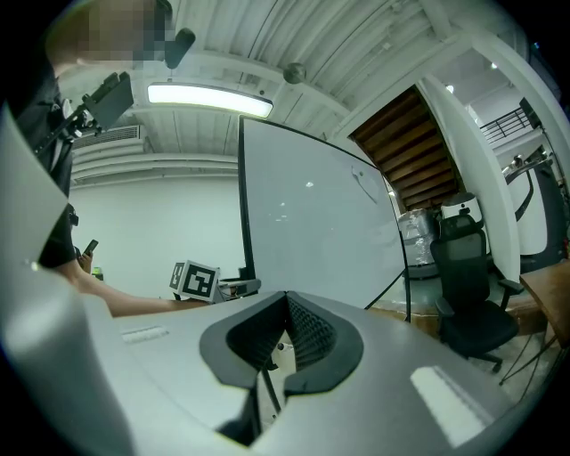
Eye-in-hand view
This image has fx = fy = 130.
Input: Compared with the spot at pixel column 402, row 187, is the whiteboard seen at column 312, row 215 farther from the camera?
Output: No.
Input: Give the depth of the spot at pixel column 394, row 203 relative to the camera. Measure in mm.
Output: 3638 mm.
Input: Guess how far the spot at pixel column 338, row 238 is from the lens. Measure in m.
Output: 0.546 m.
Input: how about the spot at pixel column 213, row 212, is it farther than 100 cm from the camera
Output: Yes.
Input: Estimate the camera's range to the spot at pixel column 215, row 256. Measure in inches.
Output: 75.1 in.
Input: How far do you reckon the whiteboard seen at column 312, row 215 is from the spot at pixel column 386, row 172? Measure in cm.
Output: 258.1 cm.
